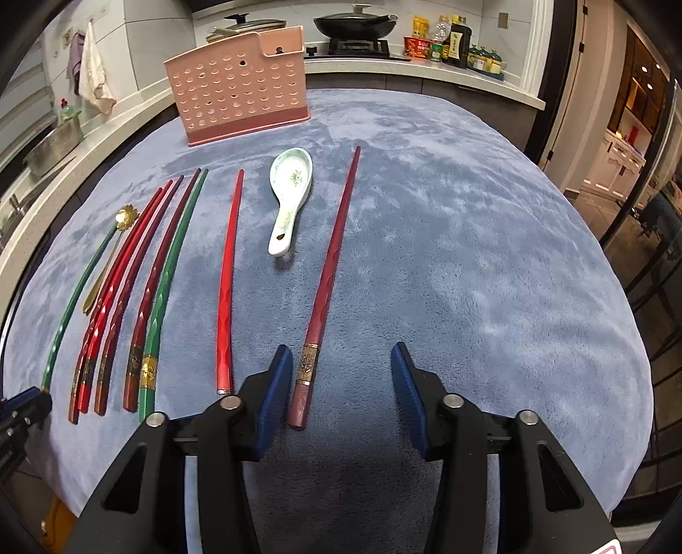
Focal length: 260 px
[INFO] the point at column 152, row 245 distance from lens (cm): 17
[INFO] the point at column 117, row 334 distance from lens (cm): 13
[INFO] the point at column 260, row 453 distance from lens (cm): 6
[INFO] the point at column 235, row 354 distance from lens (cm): 12
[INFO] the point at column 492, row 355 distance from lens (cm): 12
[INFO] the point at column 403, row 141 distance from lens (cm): 25
